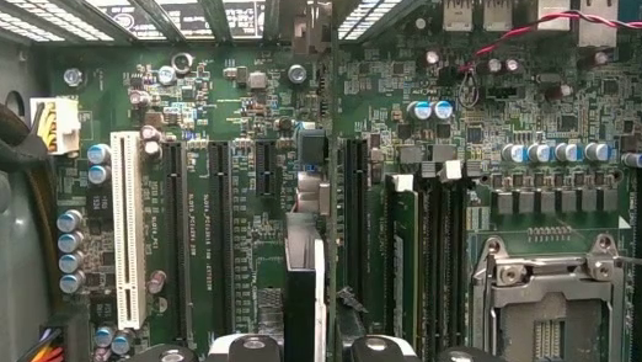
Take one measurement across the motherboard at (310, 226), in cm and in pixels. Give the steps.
True size: about 27.2 cm
Edges: (62, 249), (636, 197)
Apparent size = sqrt((636 - 62)^2 + (249 - 197)^2) = 576 px
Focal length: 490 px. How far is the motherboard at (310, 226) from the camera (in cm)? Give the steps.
Distance = focal length * true size / apparent size = 490 * 27.2 / 576 = 23.1 cm
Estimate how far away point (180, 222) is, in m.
0.220
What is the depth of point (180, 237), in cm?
22.1
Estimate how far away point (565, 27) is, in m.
0.198
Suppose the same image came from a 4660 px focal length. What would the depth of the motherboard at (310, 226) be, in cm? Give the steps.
Distance = focal length * true size / apparent size = 4660 * 27.2 / 576 = 220.1 cm
